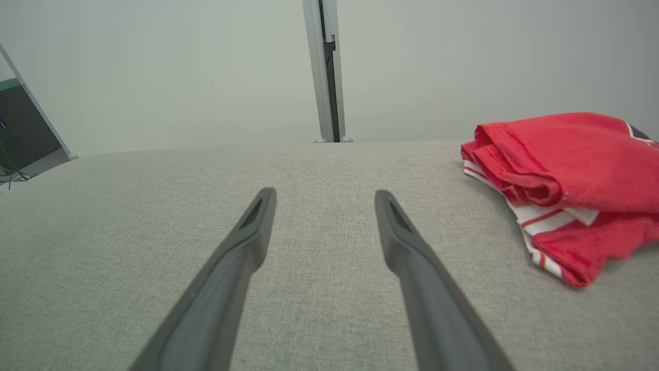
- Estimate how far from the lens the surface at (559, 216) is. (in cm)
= 18.9
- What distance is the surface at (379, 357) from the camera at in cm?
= 14.6
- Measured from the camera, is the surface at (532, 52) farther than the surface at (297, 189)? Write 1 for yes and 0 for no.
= 1
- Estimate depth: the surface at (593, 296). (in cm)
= 15.9
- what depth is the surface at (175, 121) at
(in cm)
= 77.0
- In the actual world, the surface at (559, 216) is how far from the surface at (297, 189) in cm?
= 24.2
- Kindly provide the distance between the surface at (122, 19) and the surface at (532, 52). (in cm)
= 100.2
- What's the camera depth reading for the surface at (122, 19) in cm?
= 63.2
